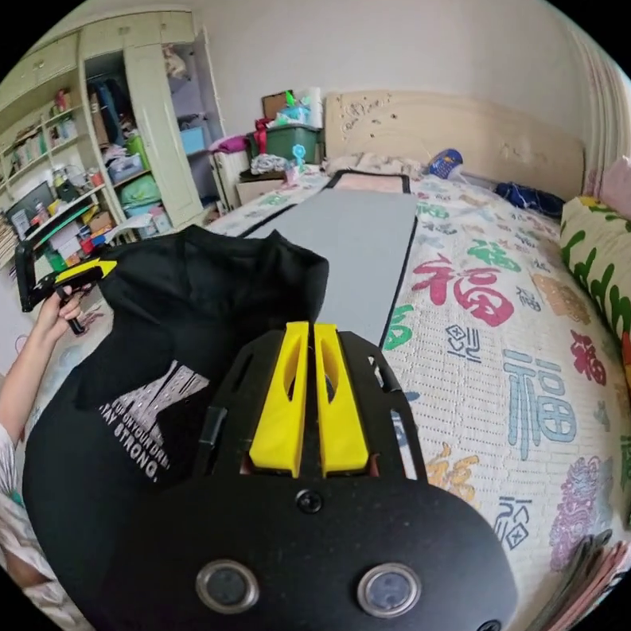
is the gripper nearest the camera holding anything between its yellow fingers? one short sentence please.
no, its yellow fingers look empty, with nothing gripped between them.
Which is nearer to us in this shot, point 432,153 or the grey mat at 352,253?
The grey mat at 352,253
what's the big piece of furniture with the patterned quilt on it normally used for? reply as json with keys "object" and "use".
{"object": "bed", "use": "sleeping or resting"}
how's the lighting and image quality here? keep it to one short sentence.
the room is evenly lit and fairly clear, with strong fisheye distortion and black corners.
